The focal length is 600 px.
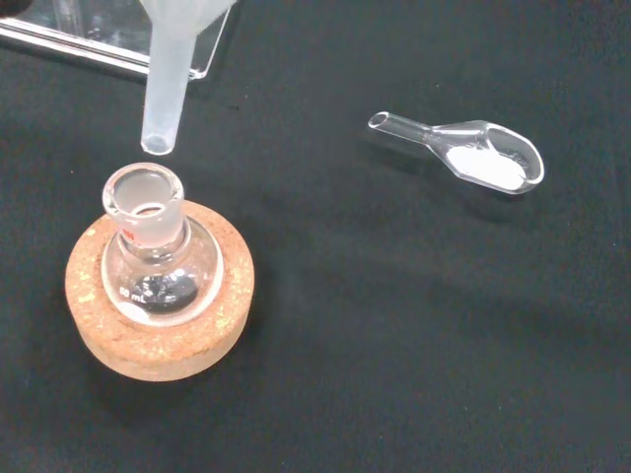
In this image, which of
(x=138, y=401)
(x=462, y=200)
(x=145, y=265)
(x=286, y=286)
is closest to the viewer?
(x=145, y=265)

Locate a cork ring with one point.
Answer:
(163,352)

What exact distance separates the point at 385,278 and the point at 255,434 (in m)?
0.12

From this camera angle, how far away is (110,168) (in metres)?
0.38

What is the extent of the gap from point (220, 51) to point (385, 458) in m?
0.30

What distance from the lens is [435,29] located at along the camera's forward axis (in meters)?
0.50

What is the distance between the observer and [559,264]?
40.2 cm

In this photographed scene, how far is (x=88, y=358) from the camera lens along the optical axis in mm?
320

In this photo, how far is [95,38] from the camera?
41.5 centimetres

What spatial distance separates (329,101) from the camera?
1.436 feet

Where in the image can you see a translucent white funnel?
(173,69)

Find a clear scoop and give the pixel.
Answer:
(463, 153)

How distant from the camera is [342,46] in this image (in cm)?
46.8

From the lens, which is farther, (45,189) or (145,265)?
(45,189)

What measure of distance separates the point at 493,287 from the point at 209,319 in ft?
0.61

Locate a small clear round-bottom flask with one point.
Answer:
(153, 261)

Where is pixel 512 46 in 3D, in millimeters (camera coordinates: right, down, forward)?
(160, -158, 502)

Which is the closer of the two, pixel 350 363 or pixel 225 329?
pixel 225 329

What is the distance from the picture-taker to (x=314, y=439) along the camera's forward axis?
0.32 meters

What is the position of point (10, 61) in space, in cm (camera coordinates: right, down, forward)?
(-20.5, -11.7, 40.4)

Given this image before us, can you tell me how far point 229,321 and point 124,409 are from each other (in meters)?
0.07
